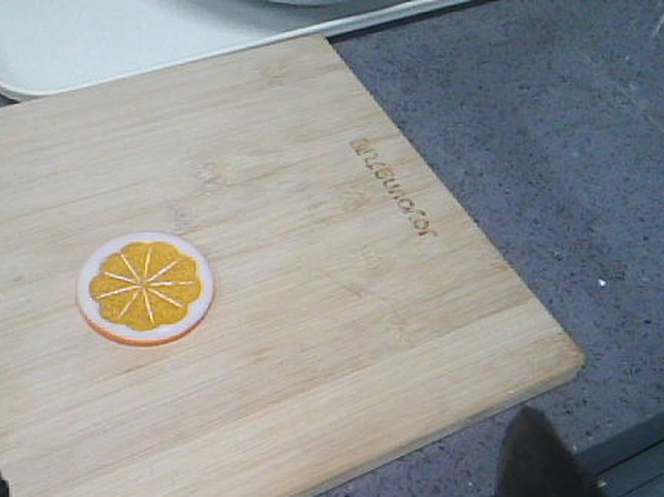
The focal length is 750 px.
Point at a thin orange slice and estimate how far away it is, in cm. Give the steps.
Pixel: (146, 282)
Edges: (77, 289), (211, 289)
Apparent size = 211 - 77 = 134 px
True size ≈ 5.6 cm
Depth = focal length * true size / apparent size = 750 * 5.6 / 134 = 31.3 cm
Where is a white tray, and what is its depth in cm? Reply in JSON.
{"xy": [34, 46], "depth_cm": 41.9}
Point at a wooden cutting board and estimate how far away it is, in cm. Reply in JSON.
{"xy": [371, 328], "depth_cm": 31.8}
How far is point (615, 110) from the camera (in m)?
0.420
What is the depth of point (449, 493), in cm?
29.1
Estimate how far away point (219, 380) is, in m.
0.298
